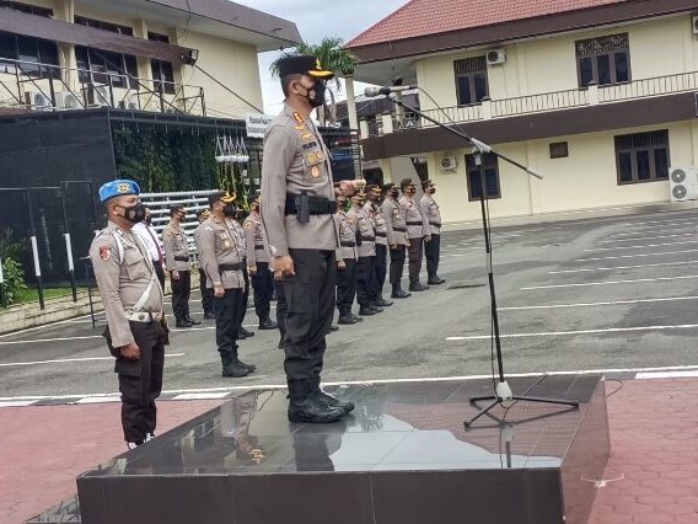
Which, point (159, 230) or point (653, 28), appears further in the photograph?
point (653, 28)

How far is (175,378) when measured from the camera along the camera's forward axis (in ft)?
31.1

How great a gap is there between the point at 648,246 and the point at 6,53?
1574 centimetres

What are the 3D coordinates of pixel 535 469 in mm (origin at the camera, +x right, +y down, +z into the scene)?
(772, 860, 3700)

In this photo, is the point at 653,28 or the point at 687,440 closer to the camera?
the point at 687,440

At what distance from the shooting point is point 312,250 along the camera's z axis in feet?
16.6

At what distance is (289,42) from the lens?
3309 cm

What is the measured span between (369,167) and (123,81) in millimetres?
19252

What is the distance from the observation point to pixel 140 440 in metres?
5.77

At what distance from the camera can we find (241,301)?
9551 millimetres

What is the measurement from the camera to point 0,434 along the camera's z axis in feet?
25.0

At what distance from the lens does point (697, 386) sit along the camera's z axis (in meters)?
6.72

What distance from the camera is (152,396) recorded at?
585 cm

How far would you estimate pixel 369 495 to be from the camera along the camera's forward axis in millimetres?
3961

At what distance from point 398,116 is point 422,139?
1.70 metres

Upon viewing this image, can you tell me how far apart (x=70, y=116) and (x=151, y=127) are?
2.59 m

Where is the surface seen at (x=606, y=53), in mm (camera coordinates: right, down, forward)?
(8938, -7242, 31102)

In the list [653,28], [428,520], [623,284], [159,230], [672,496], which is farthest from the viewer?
[653,28]

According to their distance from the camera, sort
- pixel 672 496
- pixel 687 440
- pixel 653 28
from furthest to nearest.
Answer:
1. pixel 653 28
2. pixel 687 440
3. pixel 672 496

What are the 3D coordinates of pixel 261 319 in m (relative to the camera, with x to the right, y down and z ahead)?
(-1.26, 0.82, 12.57)

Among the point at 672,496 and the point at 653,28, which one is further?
the point at 653,28

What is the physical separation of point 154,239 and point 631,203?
77.7ft

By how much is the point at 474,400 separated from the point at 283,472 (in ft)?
4.83
